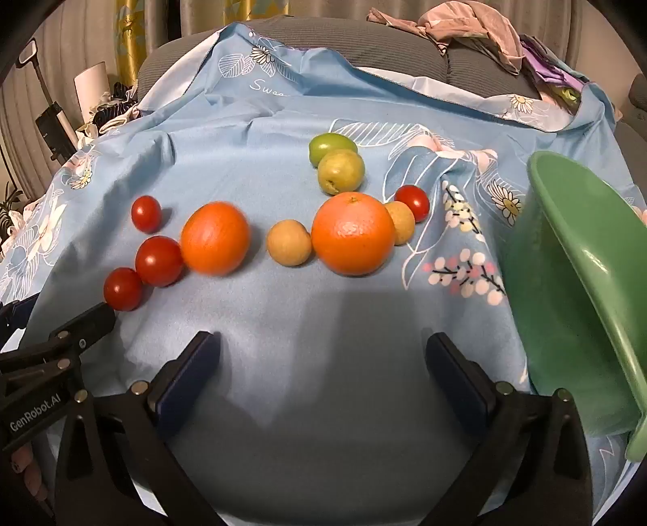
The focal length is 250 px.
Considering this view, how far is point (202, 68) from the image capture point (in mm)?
367

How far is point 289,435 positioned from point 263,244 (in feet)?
0.36

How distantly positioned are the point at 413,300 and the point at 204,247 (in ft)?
0.37

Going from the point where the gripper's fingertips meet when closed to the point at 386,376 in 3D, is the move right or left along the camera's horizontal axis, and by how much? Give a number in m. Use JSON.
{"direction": "right", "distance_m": 0.027}

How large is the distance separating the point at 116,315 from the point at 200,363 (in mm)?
80

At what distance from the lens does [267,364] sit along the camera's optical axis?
0.343 ft

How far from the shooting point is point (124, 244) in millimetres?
148

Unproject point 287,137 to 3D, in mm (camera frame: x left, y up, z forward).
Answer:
(37, 125, 221)

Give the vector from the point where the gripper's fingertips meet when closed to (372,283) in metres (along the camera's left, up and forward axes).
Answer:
(-0.025, 0.026, 0.007)

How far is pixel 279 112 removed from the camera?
29.6cm

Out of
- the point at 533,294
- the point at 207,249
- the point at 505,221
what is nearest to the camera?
the point at 533,294

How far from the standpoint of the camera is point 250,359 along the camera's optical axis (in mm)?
106

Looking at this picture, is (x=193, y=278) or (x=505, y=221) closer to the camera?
(x=193, y=278)

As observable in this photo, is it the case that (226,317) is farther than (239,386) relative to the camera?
Yes

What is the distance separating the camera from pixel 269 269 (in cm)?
14.0

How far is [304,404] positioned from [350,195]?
0.335ft

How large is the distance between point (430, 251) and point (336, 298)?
6.8cm

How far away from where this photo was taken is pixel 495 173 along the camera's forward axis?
0.21m

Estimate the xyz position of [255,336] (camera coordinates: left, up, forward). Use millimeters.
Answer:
(33, -34, 113)

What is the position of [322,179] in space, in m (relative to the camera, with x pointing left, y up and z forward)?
(0.002, 0.061, 0.171)

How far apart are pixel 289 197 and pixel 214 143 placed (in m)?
0.12

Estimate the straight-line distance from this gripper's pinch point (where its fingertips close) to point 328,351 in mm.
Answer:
19

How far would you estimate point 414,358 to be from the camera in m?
0.11

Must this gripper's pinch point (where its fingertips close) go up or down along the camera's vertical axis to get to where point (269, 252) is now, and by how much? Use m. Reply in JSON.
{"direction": "up", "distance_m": 0.043}

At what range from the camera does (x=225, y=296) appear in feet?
0.41

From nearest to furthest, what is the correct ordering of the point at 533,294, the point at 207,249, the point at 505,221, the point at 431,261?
the point at 533,294, the point at 207,249, the point at 431,261, the point at 505,221
